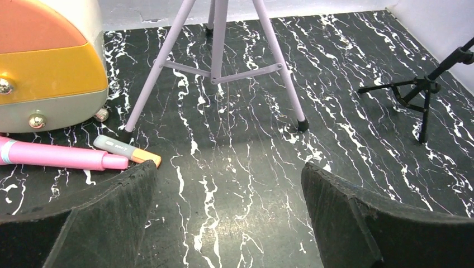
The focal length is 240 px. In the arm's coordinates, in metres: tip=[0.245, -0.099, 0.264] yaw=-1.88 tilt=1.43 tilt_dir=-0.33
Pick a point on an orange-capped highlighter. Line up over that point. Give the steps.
Orange-capped highlighter: pixel (105, 143)
Going straight down, the gripper lands at: (208, 236)
Gap right in the picture ~ -0.182 m
Gap up in the picture ~ 0.140 m
Picture right, in the arm's axes = (cos(yaw), sin(yaw)) = (cos(-1.88), sin(-1.88)) = (-0.304, -0.953)
Picture up, in the arm's axes = (-sin(yaw), cos(yaw)) = (0.953, -0.304)
Move = gap right * picture right + gap up * picture up = -0.182 * (-0.304, -0.953) + 0.140 * (0.953, -0.304) = (0.189, 0.131) m
Target = tip + move = (0.245, -0.099) + (0.189, 0.131) = (0.434, 0.032) m
Length of the move = sqrt(0.189**2 + 0.131**2) = 0.230 m
Lined up already (within 0.02 m)? 0.230 >= 0.02, so no
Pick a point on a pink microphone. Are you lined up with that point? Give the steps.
Pink microphone: pixel (20, 153)
Going straight down, the gripper lands at: (208, 236)
Gap right in the picture ~ -0.291 m
Gap up in the picture ~ 0.105 m
Picture right, in the arm's axes = (cos(yaw), sin(yaw)) = (cos(-1.88), sin(-1.88)) = (-0.304, -0.953)
Picture up, in the arm's axes = (-sin(yaw), cos(yaw)) = (0.953, -0.304)
Move = gap right * picture right + gap up * picture up = -0.291 * (-0.304, -0.953) + 0.105 * (0.953, -0.304) = (0.189, 0.245) m
Target = tip + move = (0.245, -0.099) + (0.189, 0.245) = (0.434, 0.146) m
Length of the move = sqrt(0.189**2 + 0.245**2) = 0.309 m
Lined up (within 0.02 m)? 0.309 >= 0.02, so no
